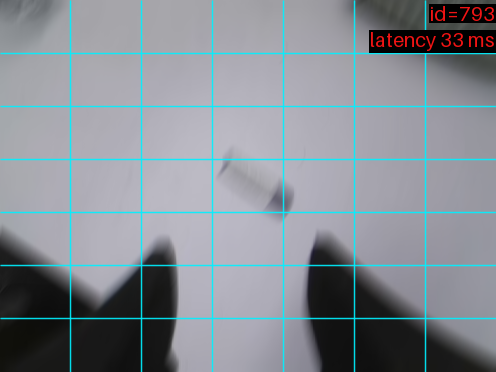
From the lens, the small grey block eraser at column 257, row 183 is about 33.2 centimetres away.
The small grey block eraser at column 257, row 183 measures 1.7 centimetres across.
